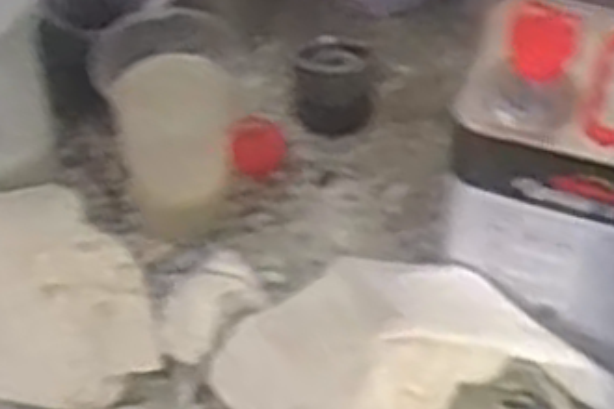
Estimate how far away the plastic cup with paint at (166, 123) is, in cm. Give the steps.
Edges: (134, 15), (203, 231)
True size: about 14.6 cm
Size in pixels = sqrt((203 - 134)^2 + (231 - 15)^2) = 227 px
Focal length: about 1330 px
Distance = focal length * true size / size in pixels = 1330 * 14.6 / 227 = 85.5 cm
